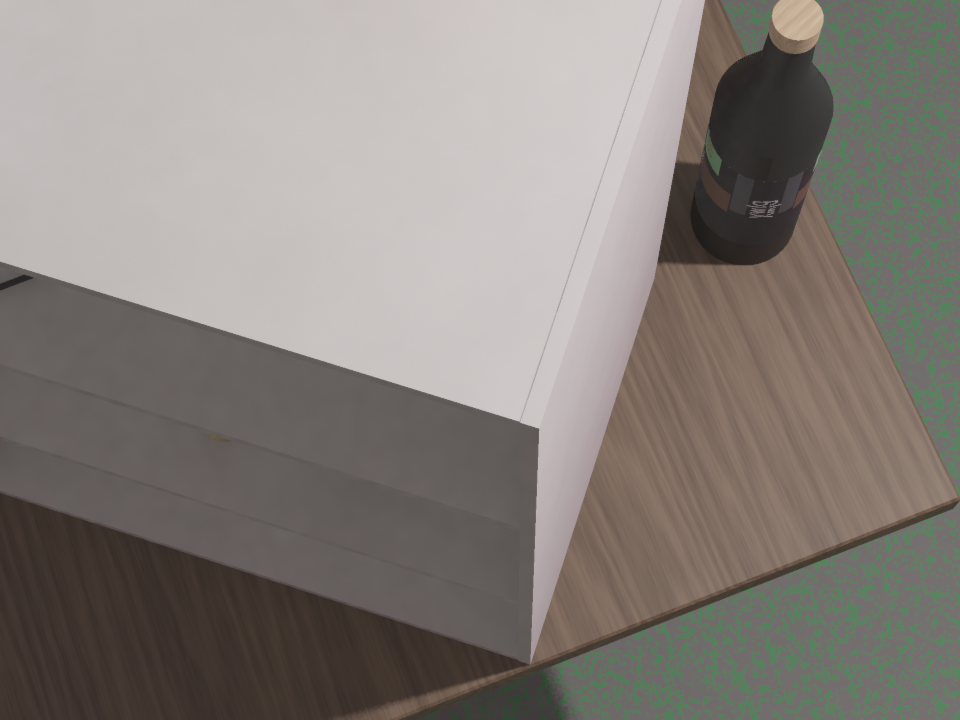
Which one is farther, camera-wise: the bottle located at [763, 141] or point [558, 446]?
The bottle located at [763, 141] sits farther back.
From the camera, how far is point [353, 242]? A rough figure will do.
I'd estimate 0.86m.
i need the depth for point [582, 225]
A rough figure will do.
0.86m, roughly.
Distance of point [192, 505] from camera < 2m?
Yes.
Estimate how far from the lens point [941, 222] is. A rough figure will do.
It's 2.15m away.
